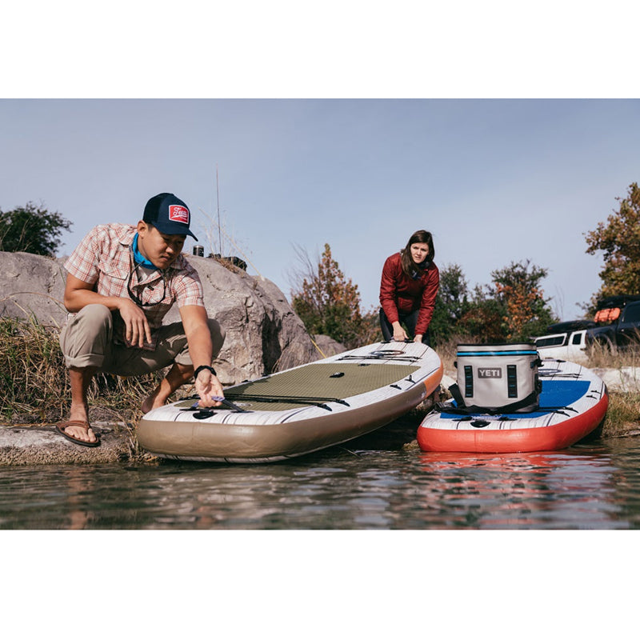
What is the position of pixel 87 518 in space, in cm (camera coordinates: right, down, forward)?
(-98, 84, 282)

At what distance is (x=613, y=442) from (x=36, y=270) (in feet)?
18.2

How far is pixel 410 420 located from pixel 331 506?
3426 millimetres

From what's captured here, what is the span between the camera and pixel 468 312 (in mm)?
17297

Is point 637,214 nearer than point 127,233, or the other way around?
point 127,233

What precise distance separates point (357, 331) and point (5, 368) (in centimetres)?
797

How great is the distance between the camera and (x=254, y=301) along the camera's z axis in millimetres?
7109

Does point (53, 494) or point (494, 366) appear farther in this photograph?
point (494, 366)

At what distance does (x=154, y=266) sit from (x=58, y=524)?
1918 mm

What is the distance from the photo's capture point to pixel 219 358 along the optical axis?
6.64 m

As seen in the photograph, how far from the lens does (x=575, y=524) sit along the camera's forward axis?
2.59 m

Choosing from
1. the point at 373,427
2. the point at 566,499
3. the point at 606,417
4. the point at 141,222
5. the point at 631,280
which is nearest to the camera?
the point at 566,499

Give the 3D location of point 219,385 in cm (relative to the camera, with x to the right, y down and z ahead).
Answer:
(-64, 42, 426)

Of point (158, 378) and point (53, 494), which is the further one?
point (158, 378)

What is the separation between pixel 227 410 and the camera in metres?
4.27

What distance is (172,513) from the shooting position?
2.90 meters

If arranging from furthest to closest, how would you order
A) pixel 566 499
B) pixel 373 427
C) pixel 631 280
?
pixel 631 280, pixel 373 427, pixel 566 499

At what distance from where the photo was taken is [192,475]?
12.7 ft

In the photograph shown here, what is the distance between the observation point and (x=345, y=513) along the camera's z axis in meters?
2.82

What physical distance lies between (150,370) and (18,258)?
116 inches

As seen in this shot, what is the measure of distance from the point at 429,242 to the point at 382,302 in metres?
0.77

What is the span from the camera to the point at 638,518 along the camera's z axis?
8.77ft

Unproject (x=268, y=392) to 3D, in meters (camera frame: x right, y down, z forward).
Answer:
(-0.39, 0.54, 4.99)
